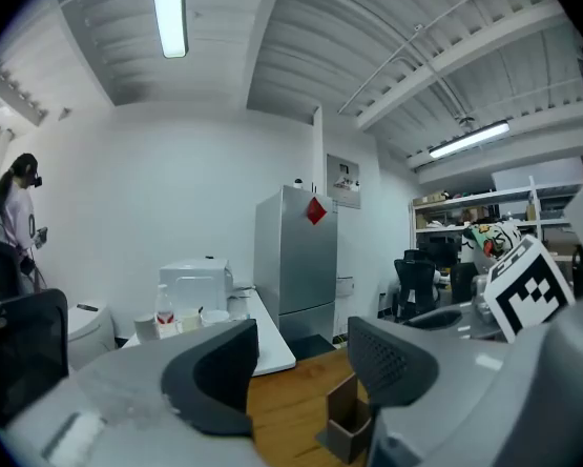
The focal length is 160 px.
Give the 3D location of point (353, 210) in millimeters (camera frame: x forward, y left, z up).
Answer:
(1669, -684, 254)

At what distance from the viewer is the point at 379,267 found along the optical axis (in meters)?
1.783

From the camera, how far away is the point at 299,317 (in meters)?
0.996

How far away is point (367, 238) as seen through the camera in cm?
172.4

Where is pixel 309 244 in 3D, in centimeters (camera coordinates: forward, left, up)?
(105.4, -12.0, -7.4)

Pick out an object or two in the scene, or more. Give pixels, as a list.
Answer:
- pen holder (350, 429)

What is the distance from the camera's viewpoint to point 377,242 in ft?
5.863

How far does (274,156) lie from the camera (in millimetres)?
1592

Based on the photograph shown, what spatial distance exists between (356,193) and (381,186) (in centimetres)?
83.1

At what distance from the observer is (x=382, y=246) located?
2.103m

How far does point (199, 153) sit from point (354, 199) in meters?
1.683

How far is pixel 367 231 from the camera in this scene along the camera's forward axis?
5.669 ft

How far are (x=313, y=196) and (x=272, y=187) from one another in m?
0.615

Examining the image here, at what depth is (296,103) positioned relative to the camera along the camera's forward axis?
1.654 metres

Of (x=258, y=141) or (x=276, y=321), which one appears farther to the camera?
(x=258, y=141)

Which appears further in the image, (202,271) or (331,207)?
(331,207)

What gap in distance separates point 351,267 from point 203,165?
181.8cm

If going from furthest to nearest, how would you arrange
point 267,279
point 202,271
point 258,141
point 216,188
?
point 258,141
point 216,188
point 267,279
point 202,271
